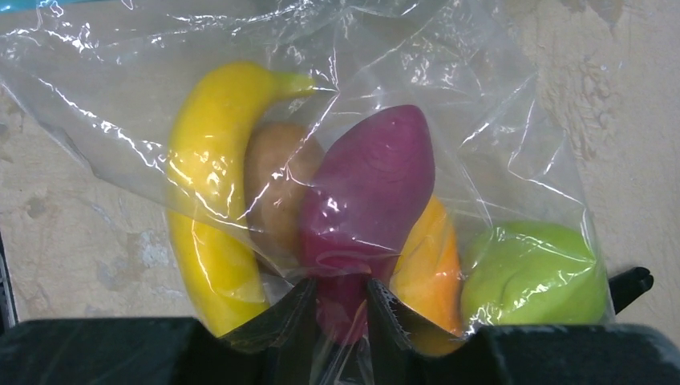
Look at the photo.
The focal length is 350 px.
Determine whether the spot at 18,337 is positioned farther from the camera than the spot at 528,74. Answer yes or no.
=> no
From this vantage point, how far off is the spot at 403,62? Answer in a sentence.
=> The depth is 23.2 cm.
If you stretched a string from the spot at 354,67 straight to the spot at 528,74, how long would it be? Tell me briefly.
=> Around 12.4 cm.
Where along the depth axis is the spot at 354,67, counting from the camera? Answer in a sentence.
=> I'd estimate 22.8 cm.
